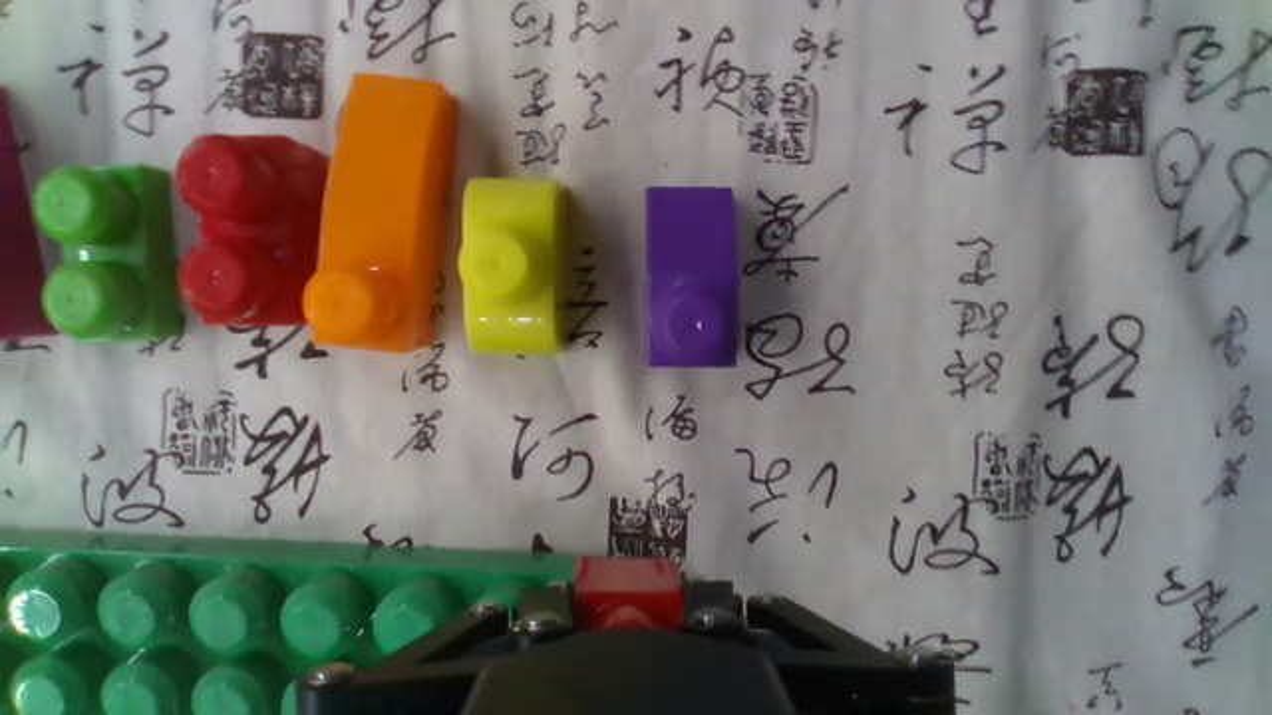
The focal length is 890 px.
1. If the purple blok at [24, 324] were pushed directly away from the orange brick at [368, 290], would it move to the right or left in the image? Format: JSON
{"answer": "left"}
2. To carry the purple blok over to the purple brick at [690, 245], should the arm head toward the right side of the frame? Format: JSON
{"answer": "yes"}
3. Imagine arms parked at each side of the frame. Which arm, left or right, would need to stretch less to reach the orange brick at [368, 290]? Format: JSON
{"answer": "left"}
